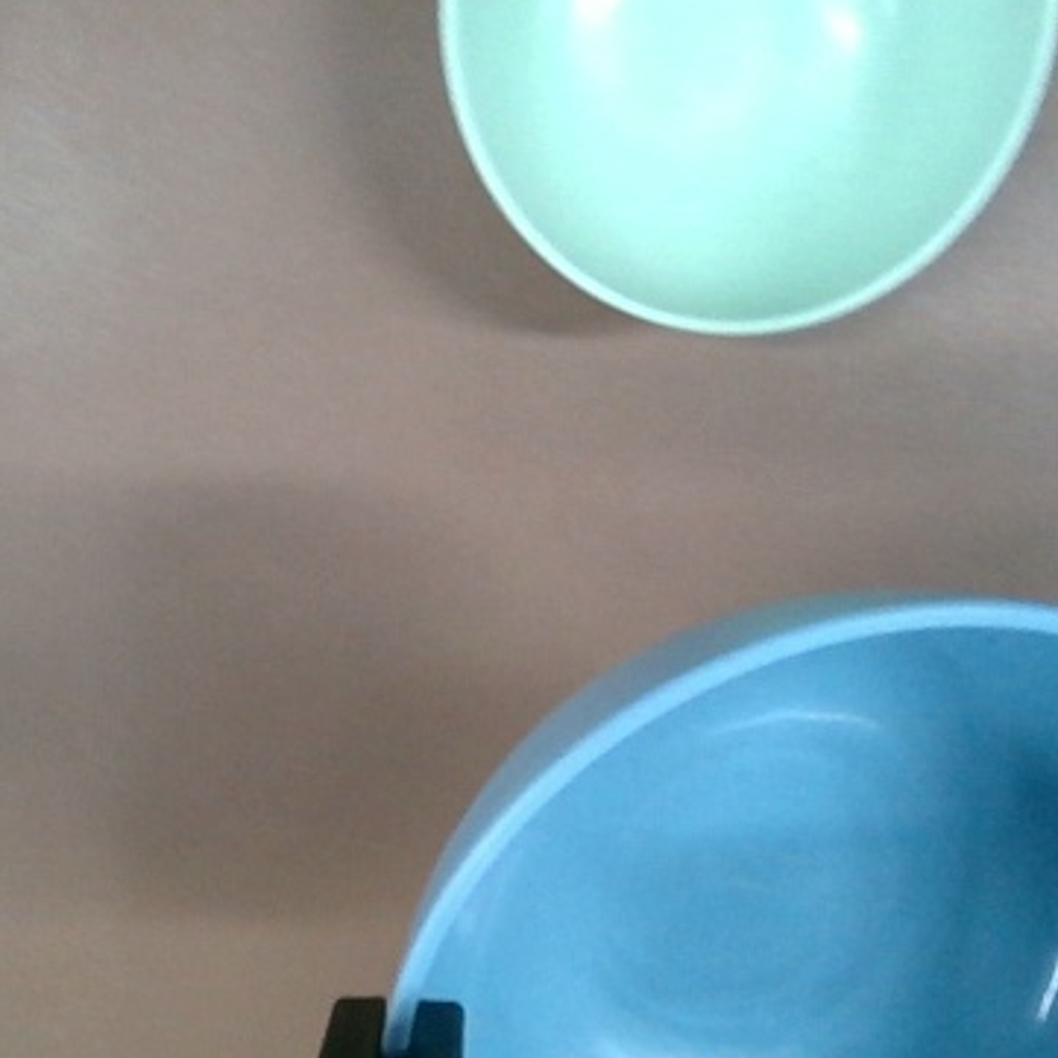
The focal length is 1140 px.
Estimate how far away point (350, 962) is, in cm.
37.4
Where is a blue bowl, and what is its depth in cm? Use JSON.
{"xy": [936, 921], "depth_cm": 19.7}
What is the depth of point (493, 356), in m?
0.317
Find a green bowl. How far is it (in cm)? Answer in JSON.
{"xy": [734, 145], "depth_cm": 28.9}
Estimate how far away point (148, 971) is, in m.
0.373
